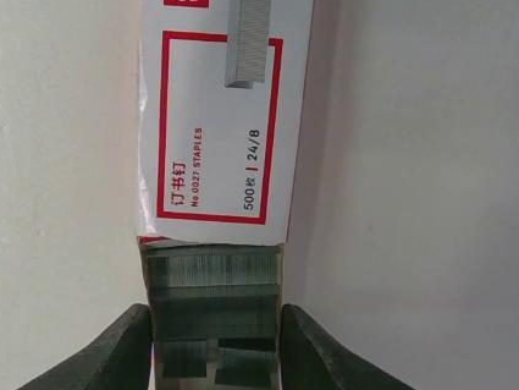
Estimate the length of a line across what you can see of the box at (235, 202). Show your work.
True size ≈ 3.7 cm
Endpoints: (139, 199), (290, 205)
Size in pixels = √((290 - 139)² + (205 - 199)²) = 151 px
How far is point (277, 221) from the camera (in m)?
0.13
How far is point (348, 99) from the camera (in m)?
0.13
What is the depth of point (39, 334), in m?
0.16
